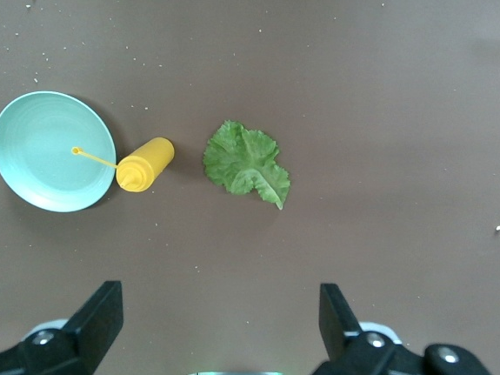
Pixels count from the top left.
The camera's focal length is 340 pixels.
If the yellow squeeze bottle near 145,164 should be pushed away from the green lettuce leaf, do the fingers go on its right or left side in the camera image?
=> right
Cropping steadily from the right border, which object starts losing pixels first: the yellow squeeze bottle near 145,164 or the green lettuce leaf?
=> the green lettuce leaf
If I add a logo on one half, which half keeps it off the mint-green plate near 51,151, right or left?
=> right
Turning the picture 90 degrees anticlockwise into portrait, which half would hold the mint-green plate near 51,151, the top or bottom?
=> bottom
